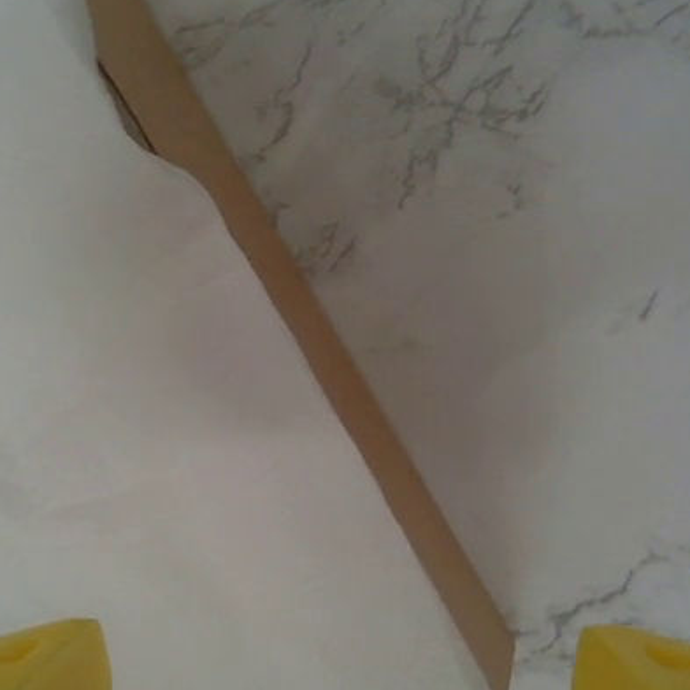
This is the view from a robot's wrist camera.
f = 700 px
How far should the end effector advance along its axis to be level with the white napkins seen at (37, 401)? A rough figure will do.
approx. 0.05m
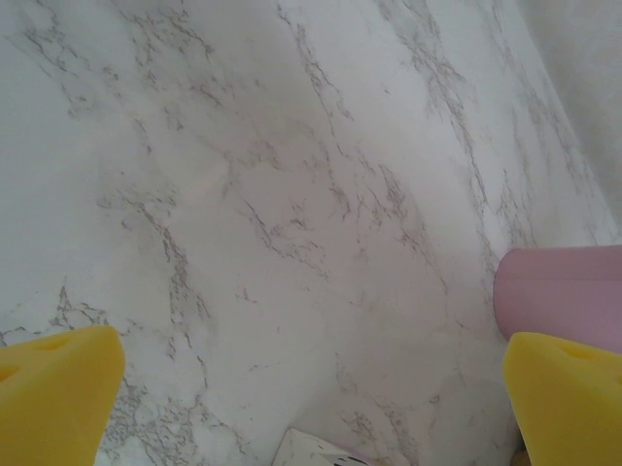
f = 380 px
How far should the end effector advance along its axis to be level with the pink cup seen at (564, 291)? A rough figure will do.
approx. 0.20m
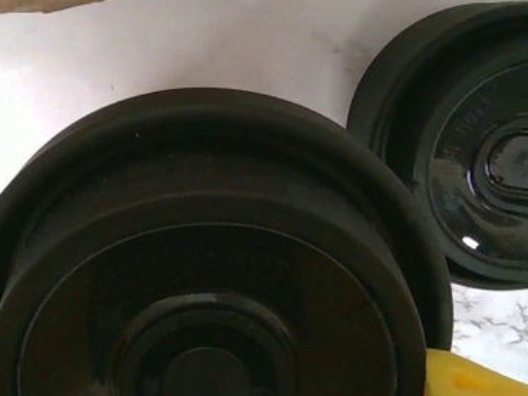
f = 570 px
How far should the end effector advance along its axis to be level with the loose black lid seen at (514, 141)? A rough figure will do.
approx. 0.08m
